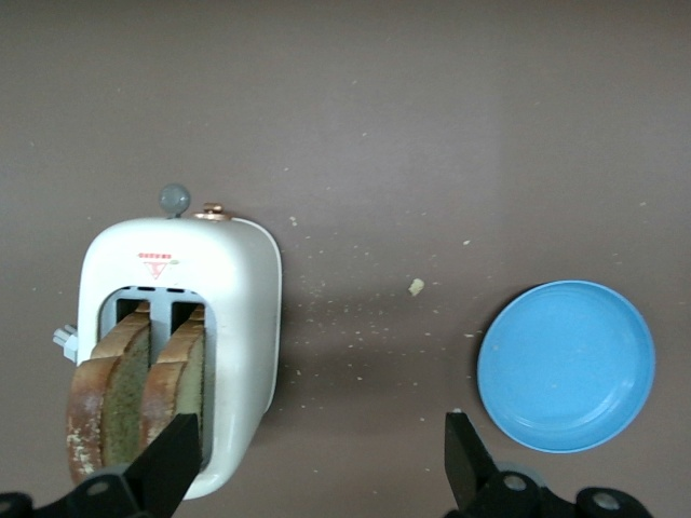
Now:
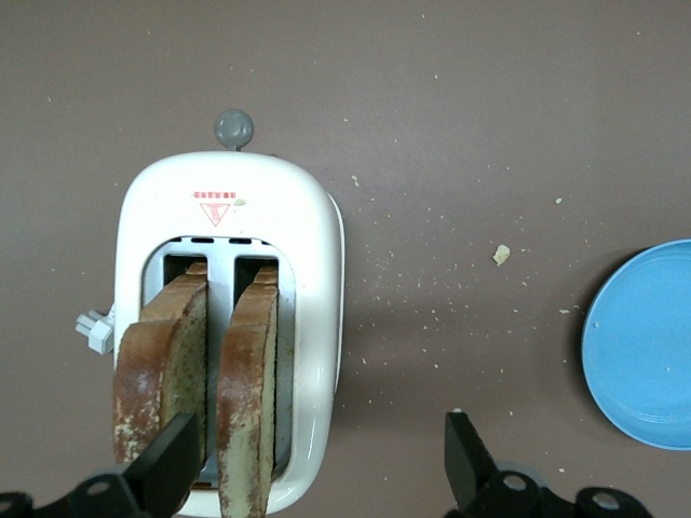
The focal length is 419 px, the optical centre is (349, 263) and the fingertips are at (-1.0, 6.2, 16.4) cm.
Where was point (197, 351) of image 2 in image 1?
[138, 374]
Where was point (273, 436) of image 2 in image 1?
[200, 439]
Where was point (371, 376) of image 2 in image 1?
[305, 385]
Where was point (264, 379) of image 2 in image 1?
[179, 402]
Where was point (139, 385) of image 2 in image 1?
[85, 407]
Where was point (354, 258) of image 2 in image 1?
[291, 286]
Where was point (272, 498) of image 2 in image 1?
[197, 486]
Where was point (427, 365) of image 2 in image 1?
[351, 377]
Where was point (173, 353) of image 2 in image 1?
[113, 382]
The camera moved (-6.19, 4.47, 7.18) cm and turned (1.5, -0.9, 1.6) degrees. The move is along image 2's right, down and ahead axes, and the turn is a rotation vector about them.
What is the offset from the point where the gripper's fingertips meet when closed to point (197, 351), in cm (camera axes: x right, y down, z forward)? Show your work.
Same point in image 1: (138, 374)
Lens distortion: small
Corrected for the turn = (138, 374) rotated by (-1.5, 0.9, -1.6) degrees = (148, 391)
Shift in x = 148 - 197 = -49 px
Pixels from centre = 148 - 349 = -201 px
Depth = (focal length * move right - pixels from centre * move ahead) / shift = (419 * (-6.19) - (-201) * 7.18) / (-49) = (-2593.61 - (-1443.18)) / (-49) = -1150.43 / (-49) = 23.5 cm
Right of the camera = (x - centre x) * depth / focal length = (197 - 349) * 23.5 / 419 = -8.5 cm
Down from the camera = (y - centre y) * depth / focal length = (351 - 263) * 23.5 / 419 = 4.9 cm
Offset = (right, down, depth) - fingertips = (-8.5, 4.9, 23.5) - (-1.0, 6.2, 16.4) = (-7.5, -1.3, 7.1) cm
Would the fingertips close on that exact spot? no
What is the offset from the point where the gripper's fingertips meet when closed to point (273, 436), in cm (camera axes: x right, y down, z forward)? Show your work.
Same point in image 1: (200, 439)
Lens distortion: small
Corrected for the turn = (200, 439) rotated by (-1.5, 0.9, -1.6) degrees = (211, 455)
Shift in x = 211 - 273 = -62 px
Pixels from centre = 211 - 349 = -138 px
Depth = (focal length * move right - pixels from centre * move ahead) / shift = (419 * (-6.19) - (-138) * 7.18) / (-62) = (-2593.61 - (-990.84)) / (-62) = -1602.77 / (-62) = 25.9 cm
Right of the camera = (x - centre x) * depth / focal length = (273 - 349) * 25.9 / 419 = -4.7 cm
Down from the camera = (y - centre y) * depth / focal length = (436 - 263) * 25.9 / 419 = 10.7 cm
Offset = (right, down, depth) - fingertips = (-4.7, 10.7, 25.9) - (-1.0, 6.2, 16.4) = (-3.7, 4.5, 9.5) cm
Would the fingertips close on that exact spot? no
